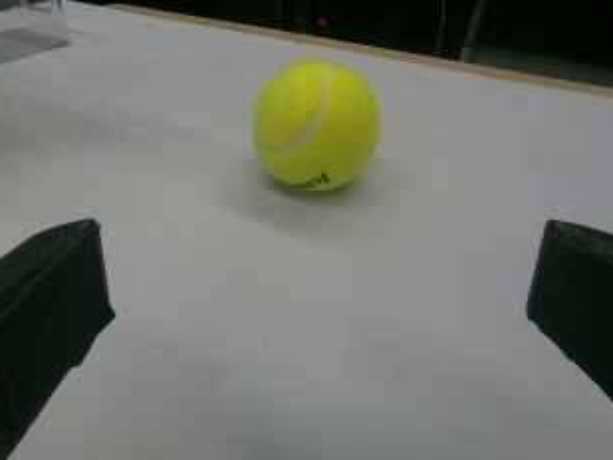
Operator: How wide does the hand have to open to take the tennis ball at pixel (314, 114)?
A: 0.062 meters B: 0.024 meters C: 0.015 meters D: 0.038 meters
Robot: A
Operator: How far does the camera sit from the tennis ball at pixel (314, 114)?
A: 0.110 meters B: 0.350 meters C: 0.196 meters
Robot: C
